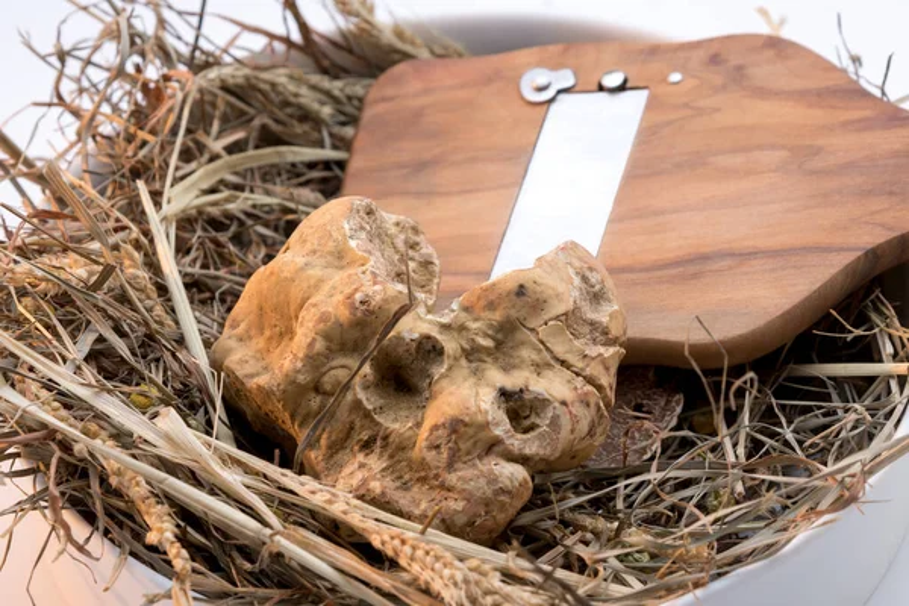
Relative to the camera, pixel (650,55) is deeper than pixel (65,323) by 0.08 metres.
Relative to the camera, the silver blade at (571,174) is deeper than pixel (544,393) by 0.10 metres.
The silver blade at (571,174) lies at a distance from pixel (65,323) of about 0.15 metres.
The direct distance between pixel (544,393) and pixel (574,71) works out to 0.16 metres.
